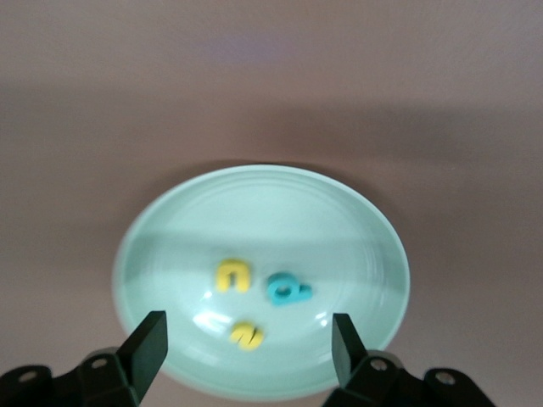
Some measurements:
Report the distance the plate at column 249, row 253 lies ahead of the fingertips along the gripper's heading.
Approximately 7.4 centimeters

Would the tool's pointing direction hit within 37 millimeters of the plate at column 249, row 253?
Yes

